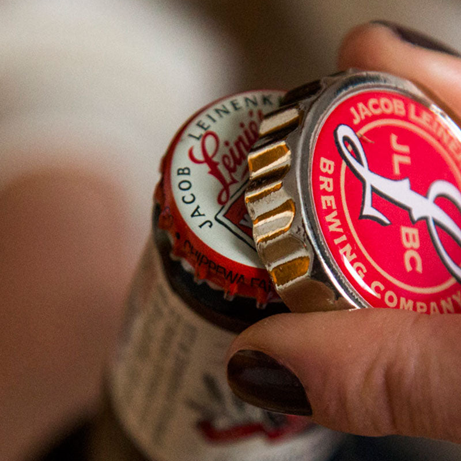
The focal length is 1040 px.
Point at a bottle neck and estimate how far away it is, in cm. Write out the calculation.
Location: (207, 294)
Edges: (154, 244), (252, 323)
Size in the image = sqrt((252 - 154)**2 + (323 - 244)**2) = 126 px
Physical size ~ 2.0 cm
Distance = focal length * physical size / size in the image = 1040 * 2.0 / 126 = 16.5 cm
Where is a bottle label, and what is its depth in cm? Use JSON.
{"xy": [200, 400], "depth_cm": 17.6}
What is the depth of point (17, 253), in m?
0.26
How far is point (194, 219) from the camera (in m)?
0.16
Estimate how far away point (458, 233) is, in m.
0.18
